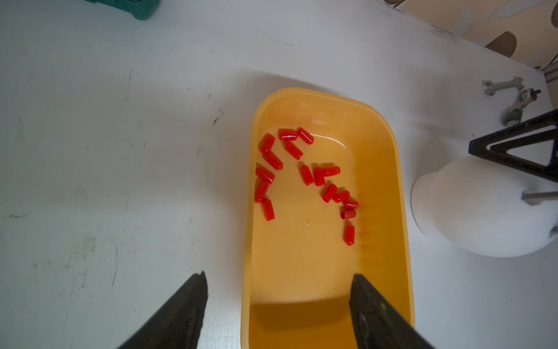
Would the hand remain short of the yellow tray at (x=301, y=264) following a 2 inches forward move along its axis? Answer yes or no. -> Yes.
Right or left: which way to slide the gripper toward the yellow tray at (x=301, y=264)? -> Right.
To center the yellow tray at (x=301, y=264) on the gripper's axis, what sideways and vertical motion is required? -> 1.0 inches to the right, then 4.0 inches down.
